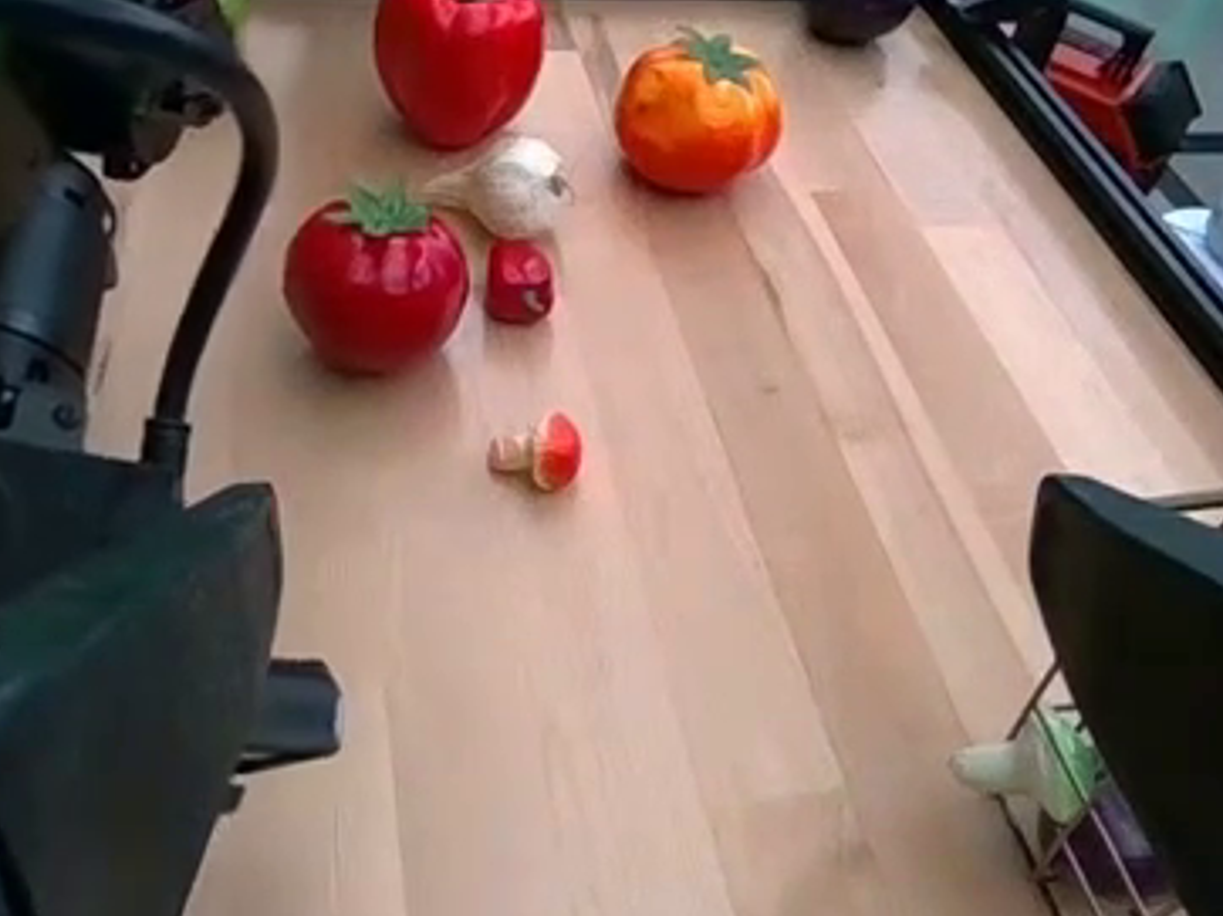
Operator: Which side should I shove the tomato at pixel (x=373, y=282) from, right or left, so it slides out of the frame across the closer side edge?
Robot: right
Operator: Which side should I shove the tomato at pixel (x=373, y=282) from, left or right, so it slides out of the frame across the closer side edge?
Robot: right
